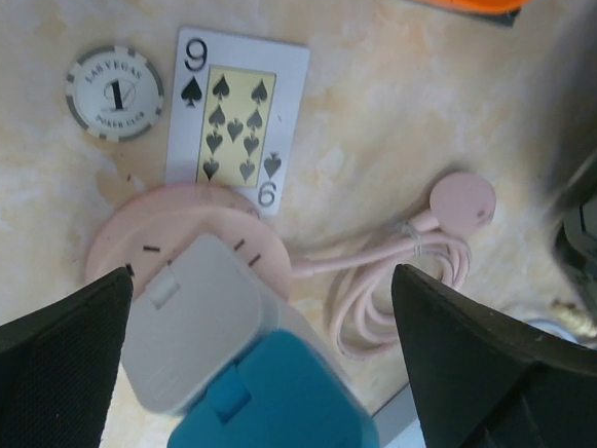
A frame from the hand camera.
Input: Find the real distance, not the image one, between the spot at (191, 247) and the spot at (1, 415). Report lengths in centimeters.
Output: 12.3
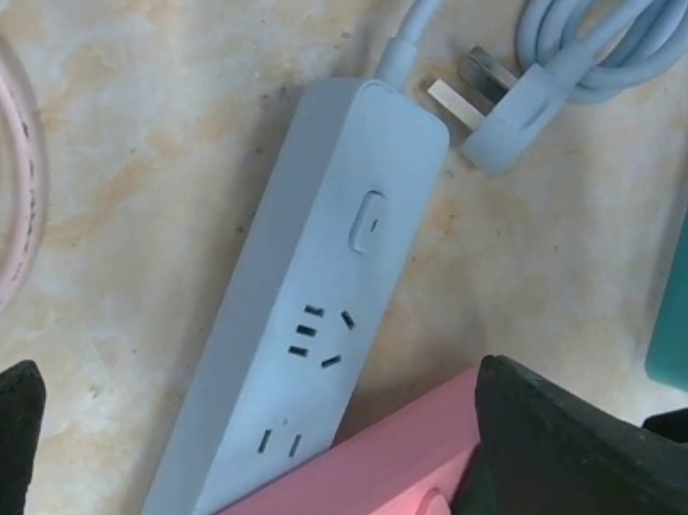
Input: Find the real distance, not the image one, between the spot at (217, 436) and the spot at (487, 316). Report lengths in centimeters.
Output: 11.9
